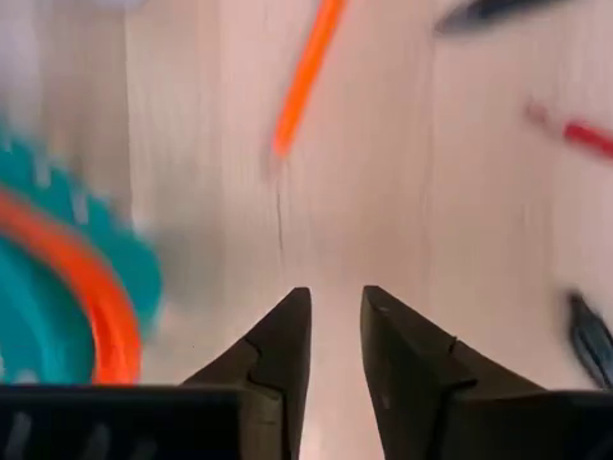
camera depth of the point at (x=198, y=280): 20 cm
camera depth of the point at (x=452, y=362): 7 cm
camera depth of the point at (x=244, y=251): 19 cm
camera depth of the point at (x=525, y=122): 16 cm
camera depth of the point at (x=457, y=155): 17 cm
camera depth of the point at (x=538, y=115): 16 cm
